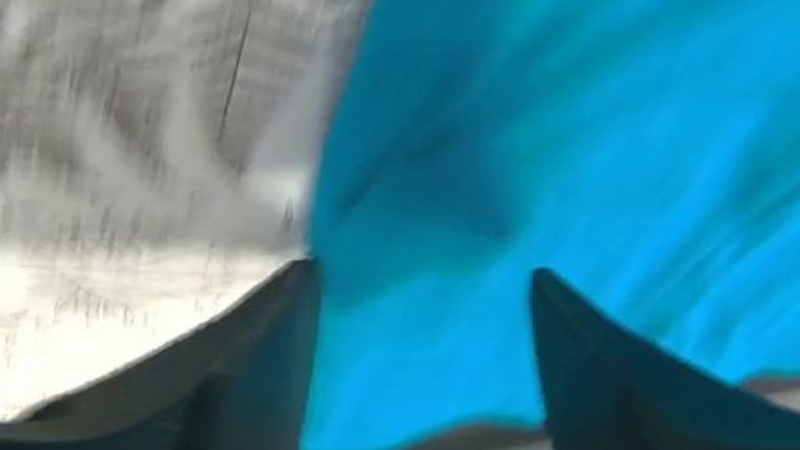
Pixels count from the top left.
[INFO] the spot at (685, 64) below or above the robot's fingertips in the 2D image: above
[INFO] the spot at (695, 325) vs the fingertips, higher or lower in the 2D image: lower
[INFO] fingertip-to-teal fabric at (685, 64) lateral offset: right by 0.048 m
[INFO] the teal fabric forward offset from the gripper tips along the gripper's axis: 0.016 m
